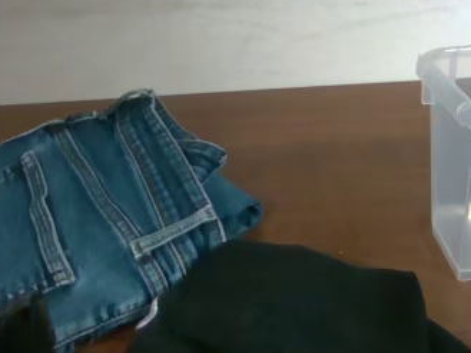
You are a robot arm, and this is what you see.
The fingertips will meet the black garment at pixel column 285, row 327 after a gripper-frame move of 0.2 cm right, 12.5 cm down and 11.2 cm forward.
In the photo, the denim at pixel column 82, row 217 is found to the left of the gripper.
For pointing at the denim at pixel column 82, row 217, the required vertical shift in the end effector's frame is down.
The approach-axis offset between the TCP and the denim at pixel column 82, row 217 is 20.7 cm.
